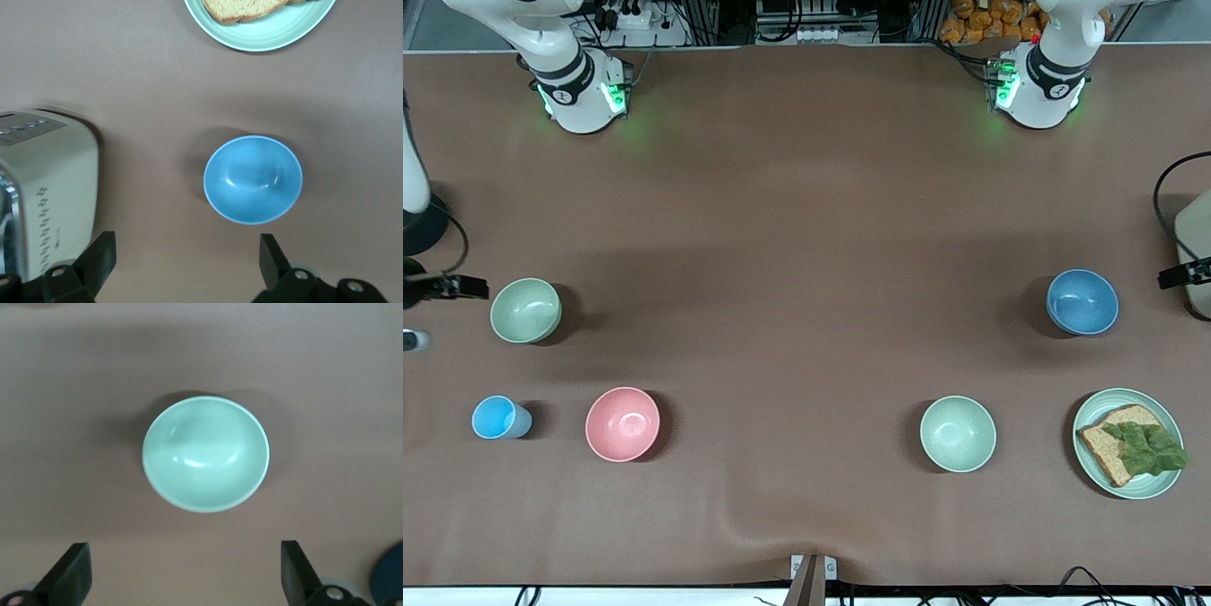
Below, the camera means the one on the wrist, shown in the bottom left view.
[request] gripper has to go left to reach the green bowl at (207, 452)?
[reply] No
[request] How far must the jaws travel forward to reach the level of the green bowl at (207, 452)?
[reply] 23.2 cm
